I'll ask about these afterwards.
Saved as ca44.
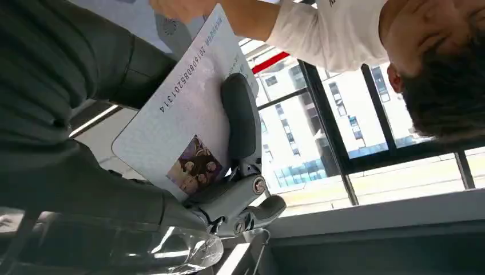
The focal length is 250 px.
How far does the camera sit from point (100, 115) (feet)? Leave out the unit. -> 10.2
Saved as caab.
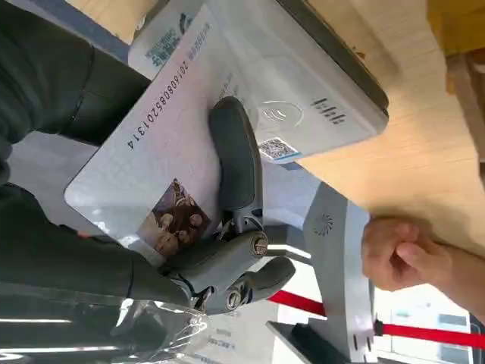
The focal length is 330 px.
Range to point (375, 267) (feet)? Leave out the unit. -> 1.2
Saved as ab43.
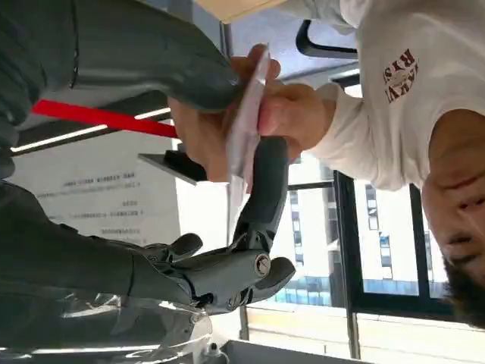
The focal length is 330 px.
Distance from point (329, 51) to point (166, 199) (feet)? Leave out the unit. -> 6.7
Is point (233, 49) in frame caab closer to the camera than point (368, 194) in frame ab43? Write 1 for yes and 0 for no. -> 1
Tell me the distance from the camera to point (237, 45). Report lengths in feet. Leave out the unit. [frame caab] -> 0.4
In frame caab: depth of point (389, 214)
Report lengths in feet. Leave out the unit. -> 1.3
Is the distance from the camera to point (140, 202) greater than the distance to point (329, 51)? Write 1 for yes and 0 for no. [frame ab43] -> 1
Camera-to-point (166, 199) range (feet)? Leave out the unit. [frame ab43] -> 9.0
